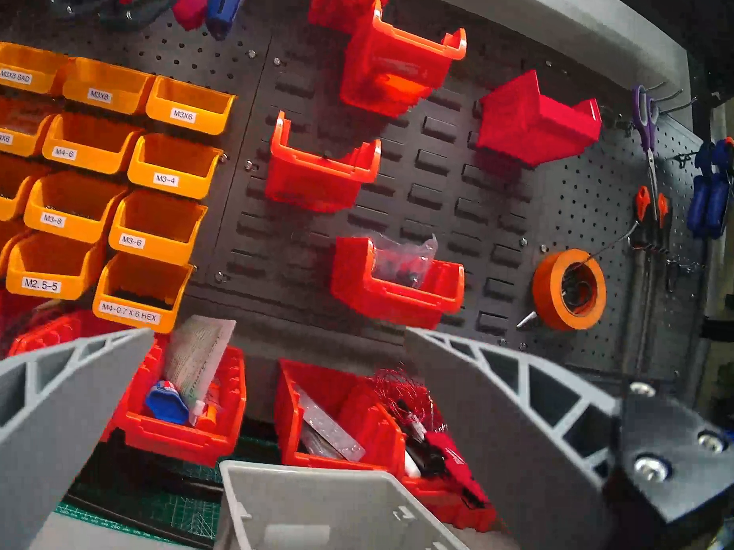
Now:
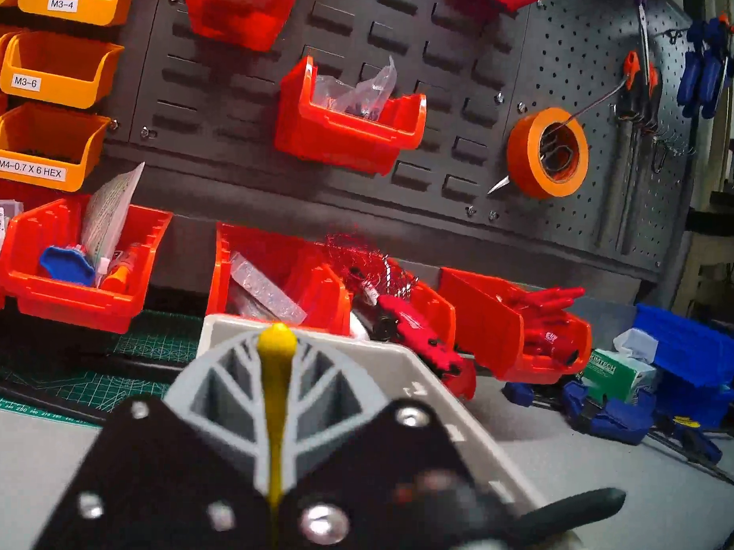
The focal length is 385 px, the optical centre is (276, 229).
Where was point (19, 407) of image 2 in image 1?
[113, 525]
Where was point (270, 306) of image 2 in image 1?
[333, 443]
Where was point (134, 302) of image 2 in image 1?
[228, 443]
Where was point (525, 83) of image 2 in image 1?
[546, 226]
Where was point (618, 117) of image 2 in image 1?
[632, 247]
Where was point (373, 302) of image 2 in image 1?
[420, 438]
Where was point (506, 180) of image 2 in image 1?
[533, 314]
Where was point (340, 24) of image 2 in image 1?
[384, 187]
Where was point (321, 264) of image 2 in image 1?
[376, 404]
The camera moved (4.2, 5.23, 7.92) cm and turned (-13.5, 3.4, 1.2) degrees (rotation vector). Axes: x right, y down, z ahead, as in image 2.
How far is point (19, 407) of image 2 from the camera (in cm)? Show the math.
In image 1: (113, 525)
Lens distortion: too large to triangulate
Estimated depth ≈ 28.1 cm
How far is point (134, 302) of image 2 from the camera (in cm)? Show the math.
In image 1: (228, 443)
Lens distortion: small
Without the rotation = (228, 443) rotated by (13.5, -3.4, -1.2) degrees = (213, 339)
Shift in x = 213 − 134 = 79 px
Pixels from centre = 213 − 276 = -63 px
Depth = (focal length × move right − pixels from centre × move ahead) / shift = (385 × 4.2 − (-63) × 7.92) / 79 = (1617 − (-498.96)) / 79 = 2115.96 / 79 = 26.8 cm
